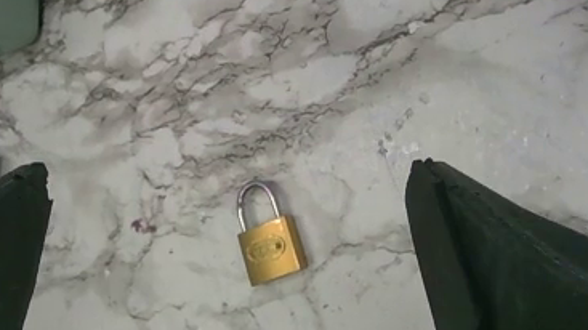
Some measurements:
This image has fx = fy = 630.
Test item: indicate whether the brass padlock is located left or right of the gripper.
Right.
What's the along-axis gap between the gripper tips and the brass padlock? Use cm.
8.0cm.
